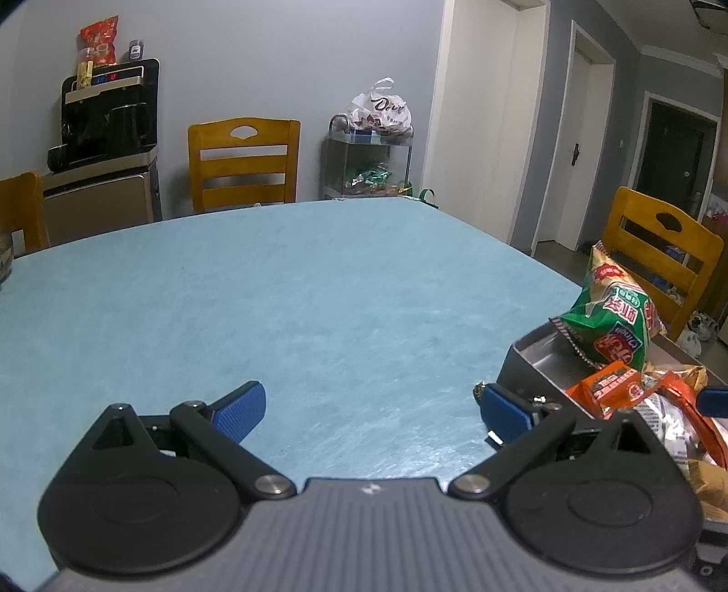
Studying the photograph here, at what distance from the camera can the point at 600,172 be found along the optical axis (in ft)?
8.94

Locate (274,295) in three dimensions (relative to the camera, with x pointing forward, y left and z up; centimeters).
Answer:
(32.7, 9.6, 1.0)

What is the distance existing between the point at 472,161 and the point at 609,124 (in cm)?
200.9

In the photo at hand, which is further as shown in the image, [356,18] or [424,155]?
[424,155]

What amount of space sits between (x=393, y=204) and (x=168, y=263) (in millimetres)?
435

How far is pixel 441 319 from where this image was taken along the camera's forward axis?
1.046ft

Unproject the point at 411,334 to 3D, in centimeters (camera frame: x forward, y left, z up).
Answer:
(29.5, -3.5, -2.5)

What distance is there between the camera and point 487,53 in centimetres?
162.5

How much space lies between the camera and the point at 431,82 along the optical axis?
4.806ft

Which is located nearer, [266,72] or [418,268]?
[418,268]

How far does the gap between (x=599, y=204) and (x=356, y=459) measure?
396.0cm

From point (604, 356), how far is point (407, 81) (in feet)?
5.39

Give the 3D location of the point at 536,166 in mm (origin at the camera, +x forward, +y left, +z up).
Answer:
(2150, -1220, 1028)

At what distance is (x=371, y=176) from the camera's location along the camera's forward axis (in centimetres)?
142.3

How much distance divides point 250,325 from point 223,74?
1.29 m

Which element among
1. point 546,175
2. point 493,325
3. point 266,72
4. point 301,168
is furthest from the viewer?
point 546,175

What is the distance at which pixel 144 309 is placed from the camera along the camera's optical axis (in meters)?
0.28

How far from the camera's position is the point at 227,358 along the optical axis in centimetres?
24.5

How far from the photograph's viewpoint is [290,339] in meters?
0.27

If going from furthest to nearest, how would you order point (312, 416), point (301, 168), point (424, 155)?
1. point (424, 155)
2. point (301, 168)
3. point (312, 416)

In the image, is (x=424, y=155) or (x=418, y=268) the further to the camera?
(x=424, y=155)

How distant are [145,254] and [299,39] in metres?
1.26

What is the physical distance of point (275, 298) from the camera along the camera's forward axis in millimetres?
322
